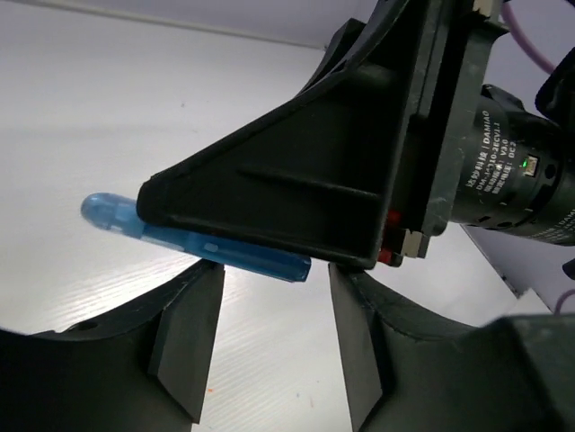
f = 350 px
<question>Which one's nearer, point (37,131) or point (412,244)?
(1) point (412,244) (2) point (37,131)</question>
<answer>(1)</answer>
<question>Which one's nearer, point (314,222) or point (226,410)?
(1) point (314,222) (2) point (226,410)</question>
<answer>(1)</answer>
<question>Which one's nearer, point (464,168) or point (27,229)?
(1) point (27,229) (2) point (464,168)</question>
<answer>(2)</answer>
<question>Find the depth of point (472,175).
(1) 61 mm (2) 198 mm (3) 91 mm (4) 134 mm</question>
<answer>(4)</answer>
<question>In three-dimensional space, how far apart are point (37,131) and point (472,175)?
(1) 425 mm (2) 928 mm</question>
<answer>(1)</answer>
